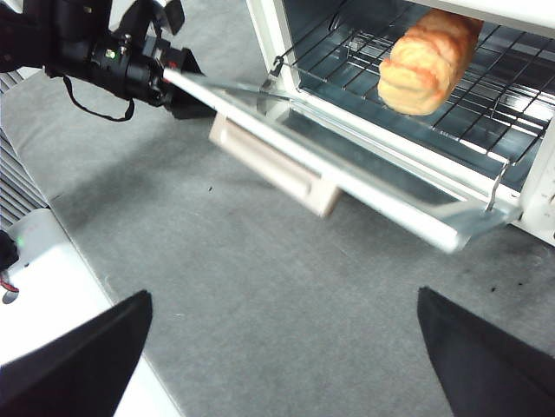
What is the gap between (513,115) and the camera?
0.40 metres

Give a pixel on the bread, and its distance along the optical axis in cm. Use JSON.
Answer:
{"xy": [424, 62], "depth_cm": 30.4}

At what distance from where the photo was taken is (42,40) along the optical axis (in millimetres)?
360

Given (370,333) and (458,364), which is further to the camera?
(370,333)

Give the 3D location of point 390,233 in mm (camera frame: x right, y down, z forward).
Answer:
(104, 25, 382)

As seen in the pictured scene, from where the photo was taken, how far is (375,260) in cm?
36.9

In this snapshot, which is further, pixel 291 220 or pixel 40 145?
pixel 40 145

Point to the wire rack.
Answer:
[486,96]

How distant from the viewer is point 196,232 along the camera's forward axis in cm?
43.5

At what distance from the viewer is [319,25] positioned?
429 mm

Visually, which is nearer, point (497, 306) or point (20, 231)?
point (497, 306)

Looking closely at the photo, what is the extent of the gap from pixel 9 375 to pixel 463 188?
0.35 meters

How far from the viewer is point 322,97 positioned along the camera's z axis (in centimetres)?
44.5

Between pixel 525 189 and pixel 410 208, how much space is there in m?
0.13

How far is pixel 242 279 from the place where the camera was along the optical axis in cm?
38.8

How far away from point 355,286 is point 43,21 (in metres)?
0.37

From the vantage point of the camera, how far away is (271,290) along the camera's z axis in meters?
0.37

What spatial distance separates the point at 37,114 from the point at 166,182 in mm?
325

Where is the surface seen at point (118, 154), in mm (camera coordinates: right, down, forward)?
(-230, -73, 543)
